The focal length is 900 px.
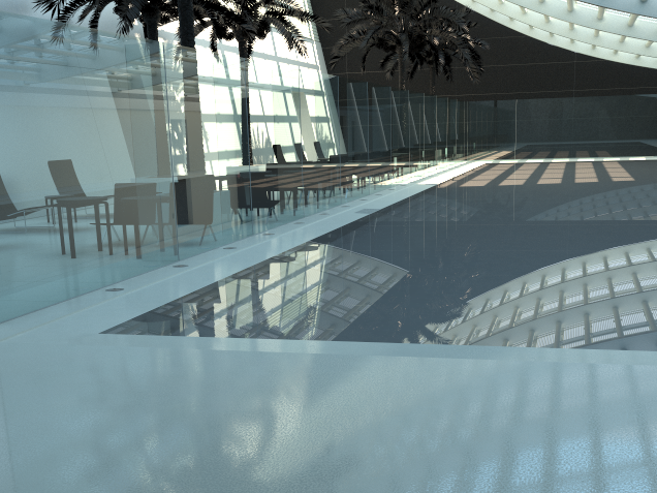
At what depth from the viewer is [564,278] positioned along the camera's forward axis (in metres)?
9.66

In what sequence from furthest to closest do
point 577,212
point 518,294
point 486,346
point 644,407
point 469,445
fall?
point 577,212 → point 518,294 → point 486,346 → point 644,407 → point 469,445

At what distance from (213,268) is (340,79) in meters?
9.46

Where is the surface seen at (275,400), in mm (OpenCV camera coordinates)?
(-319, 920, 5326)

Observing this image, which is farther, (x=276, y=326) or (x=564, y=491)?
(x=276, y=326)

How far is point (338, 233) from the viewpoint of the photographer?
14.7m

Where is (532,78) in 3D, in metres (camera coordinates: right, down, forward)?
(9.32, -7.58, 42.78)

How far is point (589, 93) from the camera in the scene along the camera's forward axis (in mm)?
42206

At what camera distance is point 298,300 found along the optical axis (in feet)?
29.1

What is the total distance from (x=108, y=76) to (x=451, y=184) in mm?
17546

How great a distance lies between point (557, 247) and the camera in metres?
12.2

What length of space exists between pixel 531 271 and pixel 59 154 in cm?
520

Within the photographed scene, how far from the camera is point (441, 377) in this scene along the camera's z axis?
5.73m

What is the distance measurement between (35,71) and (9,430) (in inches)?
182

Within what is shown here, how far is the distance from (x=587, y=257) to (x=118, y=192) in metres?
5.63

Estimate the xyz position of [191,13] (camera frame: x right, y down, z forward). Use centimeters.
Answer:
(-215, -360, 1474)

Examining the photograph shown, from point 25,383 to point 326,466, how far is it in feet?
8.53

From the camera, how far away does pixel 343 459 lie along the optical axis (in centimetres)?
430

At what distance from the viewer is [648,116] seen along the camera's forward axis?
40.5 m

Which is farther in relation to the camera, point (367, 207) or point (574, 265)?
point (367, 207)

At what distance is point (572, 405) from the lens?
5060 millimetres

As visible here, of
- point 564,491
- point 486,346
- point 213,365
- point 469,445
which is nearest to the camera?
point 564,491

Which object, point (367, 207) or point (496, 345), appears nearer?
point (496, 345)
